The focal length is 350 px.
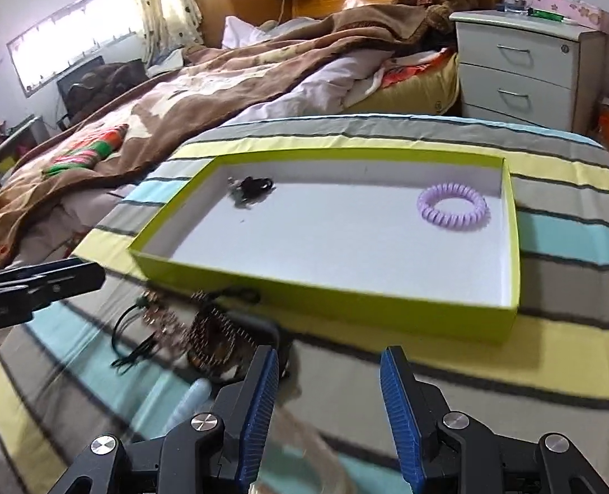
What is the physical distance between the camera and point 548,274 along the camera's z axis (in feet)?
0.591

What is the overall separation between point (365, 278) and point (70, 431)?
0.774ft

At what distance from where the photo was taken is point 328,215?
272mm

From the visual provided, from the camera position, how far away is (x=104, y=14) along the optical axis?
1.921 m

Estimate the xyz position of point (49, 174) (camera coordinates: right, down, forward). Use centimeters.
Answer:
(-70.6, -21.2, 74.7)

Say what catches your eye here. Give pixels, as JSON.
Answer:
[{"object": "clear bracelet", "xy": [307, 476]}, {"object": "purple coil tie", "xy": [454, 207]}, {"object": "studded band", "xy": [212, 337]}]

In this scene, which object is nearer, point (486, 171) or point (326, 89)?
point (486, 171)

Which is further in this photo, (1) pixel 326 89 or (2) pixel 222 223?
(1) pixel 326 89

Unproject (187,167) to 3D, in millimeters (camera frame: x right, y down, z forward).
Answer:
(-157, -107, 434)

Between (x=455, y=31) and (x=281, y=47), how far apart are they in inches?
27.40

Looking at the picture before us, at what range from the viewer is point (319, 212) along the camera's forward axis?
0.278 meters

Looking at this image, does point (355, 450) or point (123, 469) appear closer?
point (123, 469)

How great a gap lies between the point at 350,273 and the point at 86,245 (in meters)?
0.329

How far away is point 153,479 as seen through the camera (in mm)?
62

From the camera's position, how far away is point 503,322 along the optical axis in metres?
0.145

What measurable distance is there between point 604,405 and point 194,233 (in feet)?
1.079

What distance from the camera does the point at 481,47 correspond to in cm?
77.5

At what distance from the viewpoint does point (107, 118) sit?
1.472 m
